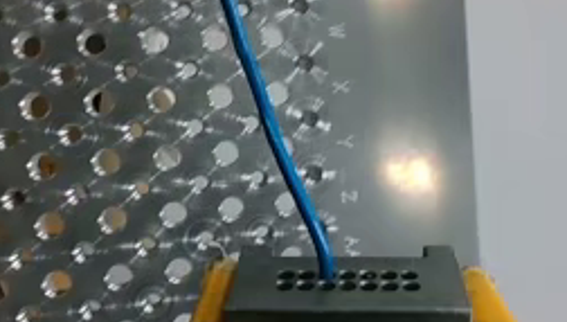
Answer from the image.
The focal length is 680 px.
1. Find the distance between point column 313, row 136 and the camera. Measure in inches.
Close to 10 inches.
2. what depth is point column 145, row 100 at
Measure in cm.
24 centimeters.
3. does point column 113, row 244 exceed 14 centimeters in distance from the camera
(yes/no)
yes
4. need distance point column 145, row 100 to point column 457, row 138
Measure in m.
roughly 0.11 meters
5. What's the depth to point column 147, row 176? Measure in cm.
Approximately 24 centimeters.
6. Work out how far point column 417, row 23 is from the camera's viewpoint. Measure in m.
The camera is 0.25 meters from point column 417, row 23.
